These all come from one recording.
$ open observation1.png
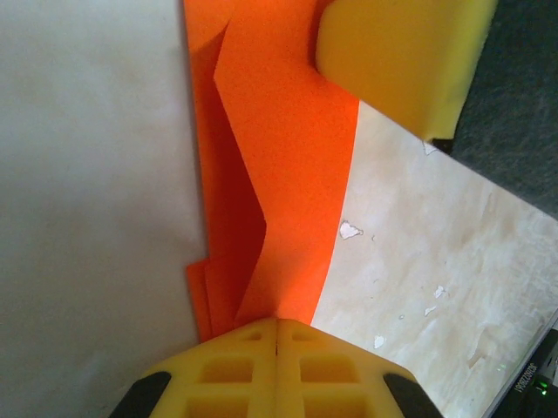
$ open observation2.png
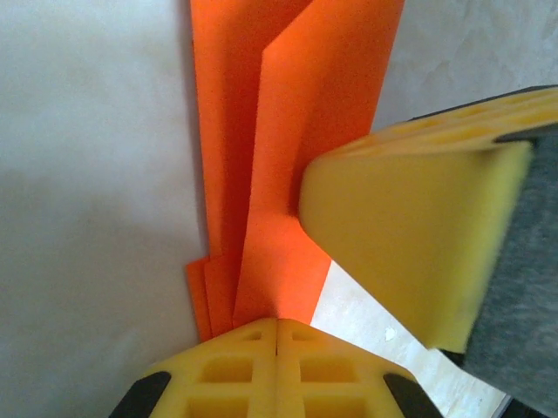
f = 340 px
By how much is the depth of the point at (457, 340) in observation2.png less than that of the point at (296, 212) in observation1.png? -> 37 mm
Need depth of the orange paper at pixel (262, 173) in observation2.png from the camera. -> 69 mm
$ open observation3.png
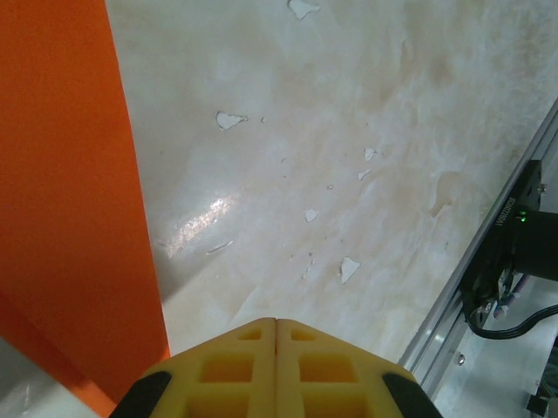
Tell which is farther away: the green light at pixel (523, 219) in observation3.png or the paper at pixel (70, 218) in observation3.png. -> the green light
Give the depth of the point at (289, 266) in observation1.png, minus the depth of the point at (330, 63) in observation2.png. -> 22 mm
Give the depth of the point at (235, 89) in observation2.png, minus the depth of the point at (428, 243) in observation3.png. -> -158 mm
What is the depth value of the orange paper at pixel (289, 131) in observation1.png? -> 83 mm
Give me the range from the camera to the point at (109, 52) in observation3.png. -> 82 mm
